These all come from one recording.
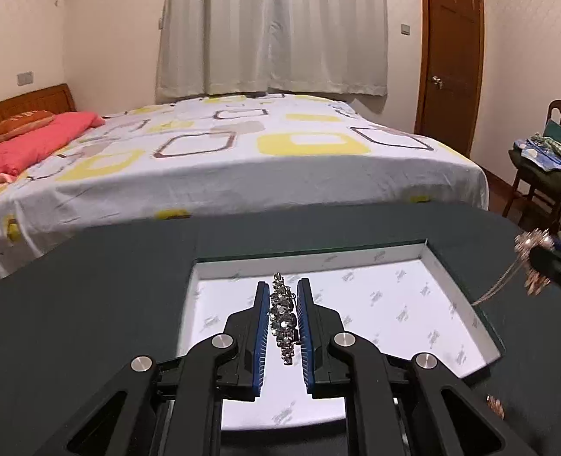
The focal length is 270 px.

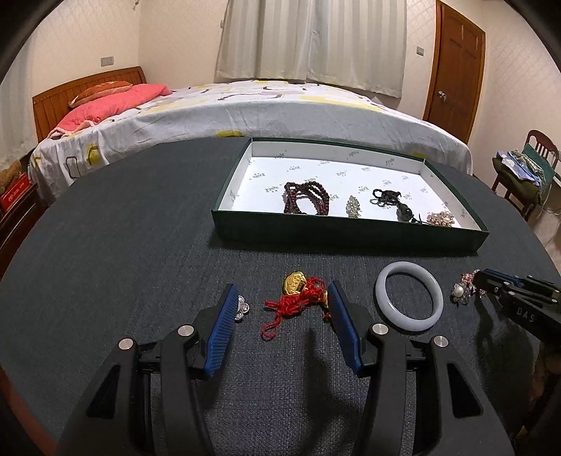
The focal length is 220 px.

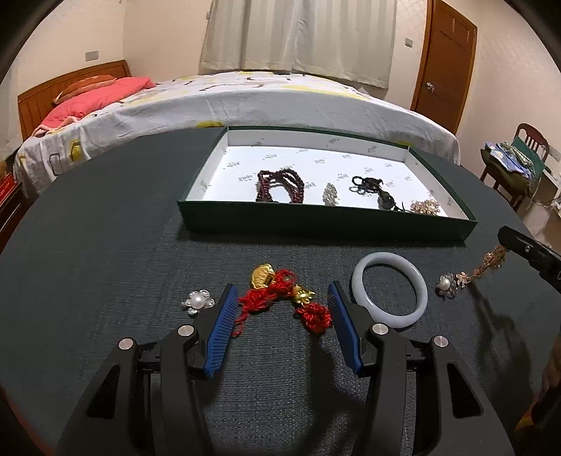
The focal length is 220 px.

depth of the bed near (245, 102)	0.479 m.
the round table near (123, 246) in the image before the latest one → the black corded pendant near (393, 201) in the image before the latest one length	0.338 m.
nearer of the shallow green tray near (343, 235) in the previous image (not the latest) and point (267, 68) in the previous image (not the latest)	The shallow green tray near (343, 235) in the previous image (not the latest).
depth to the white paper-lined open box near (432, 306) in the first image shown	0.286 m.
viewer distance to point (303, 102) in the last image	0.484 m.
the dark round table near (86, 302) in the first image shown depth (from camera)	0.297 m.
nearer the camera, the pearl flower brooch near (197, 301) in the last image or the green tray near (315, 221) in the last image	The pearl flower brooch.
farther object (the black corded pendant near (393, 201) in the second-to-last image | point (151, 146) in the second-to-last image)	Point (151, 146) in the second-to-last image.
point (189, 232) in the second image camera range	0.210 m.
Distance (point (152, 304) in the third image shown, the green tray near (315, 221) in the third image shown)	0.146 m.
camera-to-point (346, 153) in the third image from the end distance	0.545 m.
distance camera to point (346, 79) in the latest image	1.442 m.
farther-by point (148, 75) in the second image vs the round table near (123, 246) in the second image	1.170 m.
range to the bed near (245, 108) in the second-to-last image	0.506 m.
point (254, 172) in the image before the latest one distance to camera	0.304 m.
